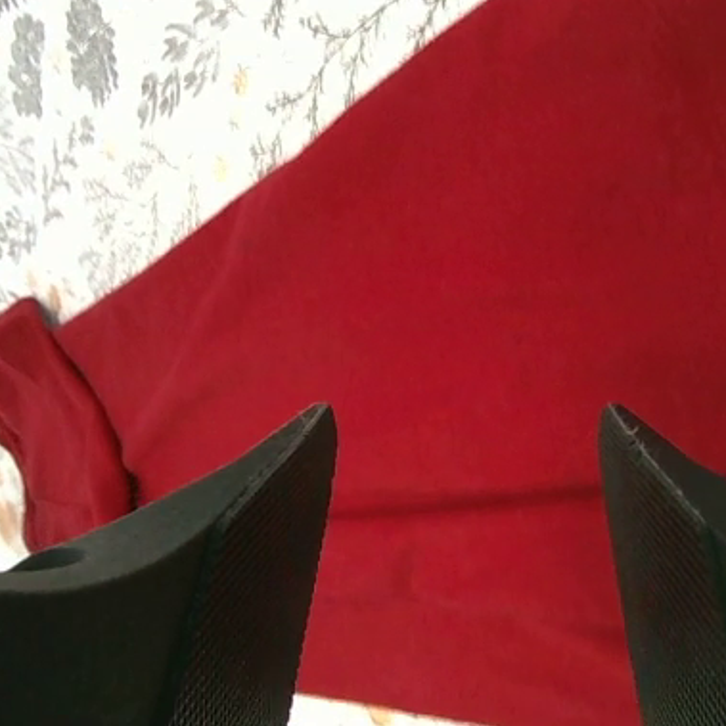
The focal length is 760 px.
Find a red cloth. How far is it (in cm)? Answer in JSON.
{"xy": [613, 196], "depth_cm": 19.4}
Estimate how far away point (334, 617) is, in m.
0.329
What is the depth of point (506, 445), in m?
0.238
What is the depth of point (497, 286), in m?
0.226
